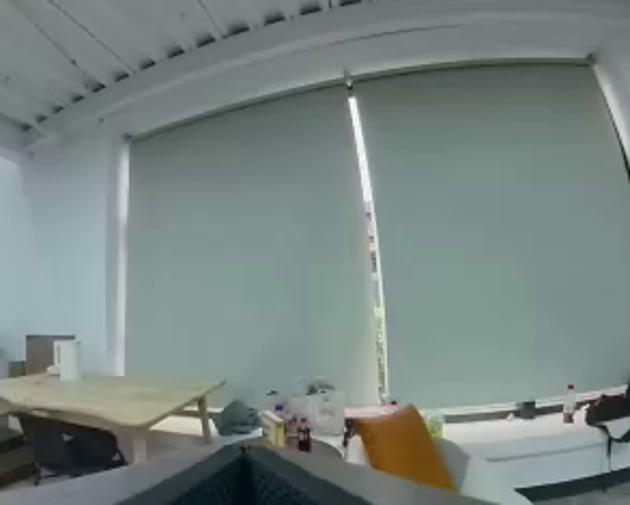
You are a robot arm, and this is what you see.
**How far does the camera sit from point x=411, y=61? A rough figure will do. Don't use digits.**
one hundred ninety-seven centimetres

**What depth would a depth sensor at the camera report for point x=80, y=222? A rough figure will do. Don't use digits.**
two hundred six centimetres

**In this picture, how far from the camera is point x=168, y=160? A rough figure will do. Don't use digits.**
two hundred twenty-three centimetres

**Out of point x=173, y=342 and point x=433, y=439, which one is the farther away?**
point x=173, y=342

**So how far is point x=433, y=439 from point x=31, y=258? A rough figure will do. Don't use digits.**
three hundred seventeen centimetres

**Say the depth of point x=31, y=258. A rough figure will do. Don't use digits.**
two hundred twelve centimetres

